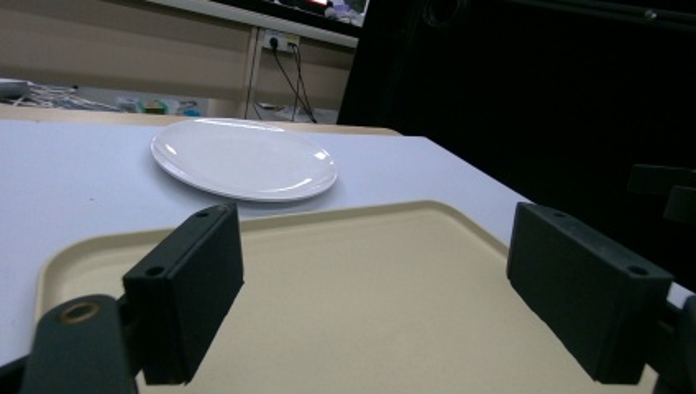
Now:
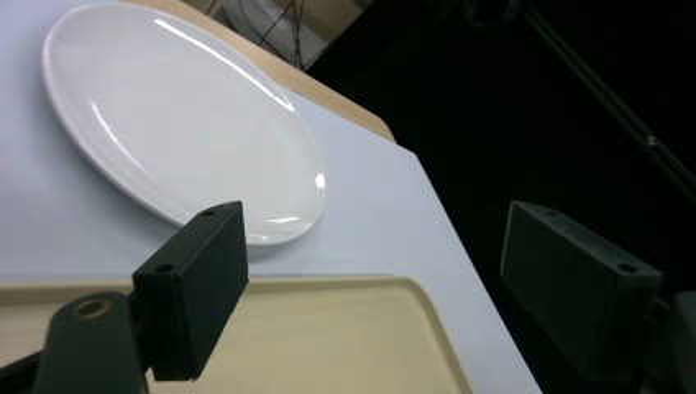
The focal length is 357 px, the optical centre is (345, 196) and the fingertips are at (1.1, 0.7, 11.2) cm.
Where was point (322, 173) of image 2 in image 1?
[332, 158]
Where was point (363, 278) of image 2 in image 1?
[383, 203]
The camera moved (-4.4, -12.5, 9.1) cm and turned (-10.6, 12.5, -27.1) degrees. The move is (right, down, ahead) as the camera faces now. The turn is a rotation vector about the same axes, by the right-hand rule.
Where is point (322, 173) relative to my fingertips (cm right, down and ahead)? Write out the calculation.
Same point in image 1: (332, 158)
Lens distortion: small
Corrected for the turn = (332, 158) rotated by (10.6, -12.5, 27.1) degrees = (289, 69)
Disparity in y = 69 − 173 = -104 px
Pixels from centre = 69 − 196 = -127 px
Depth = (focal length × move down − pixels from centre × move ahead) / disparity = (357 × (-12.5) − (-127) × 9.1) / (-104) = (-4462.5 − (-1155.7)) / (-104) = -3306.8 / (-104) = 31.8 cm
Right of the camera = (x − centre x) × depth / focal length = (322 − 345) × 31.8 / 357 = -2.0 cm
Down from the camera = (y − centre y) × depth / focal length = (173 − 196) × 31.8 / 357 = -2.0 cm
Offset = (right, down, depth) − fingertips = (-2.0, -2.0, 31.8) − (1.1, 0.7, 11.2) = (-3.1, -2.7, 20.6) cm
If I closed now, would that point be between the fingertips? no
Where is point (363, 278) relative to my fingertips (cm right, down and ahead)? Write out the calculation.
Same point in image 1: (383, 203)
Lens distortion: small
Corrected for the turn = (383, 203) rotated by (10.6, -12.5, 27.1) degrees = (316, 137)
Disparity in y = 137 − 278 = -141 px
Pixels from centre = 137 − 196 = -59 px
Depth = (focal length × move down − pixels from centre × move ahead) / disparity = (357 × (-12.5) − (-59) × 9.1) / (-141) = (-4462.5 − (-536.9)) / (-141) = -3925.6 / (-141) = 27.8 cm
Right of the camera = (x − centre x) × depth / focal length = (363 − 345) × 27.8 / 357 = 1.4 cm
Down from the camera = (y − centre y) × depth / focal length = (278 − 196) × 27.8 / 357 = 6.4 cm
Offset = (right, down, depth) − fingertips = (1.4, 6.4, 27.8) − (1.1, 0.7, 11.2) = (0.3, 5.7, 16.6) cm
If I closed now, would that point be between the fingertips? no
